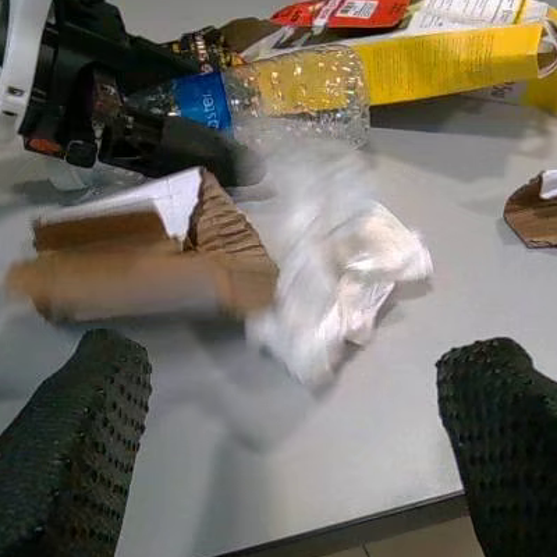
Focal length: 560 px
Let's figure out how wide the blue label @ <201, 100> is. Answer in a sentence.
The width of the blue label @ <201, 100> is 2 centimetres.
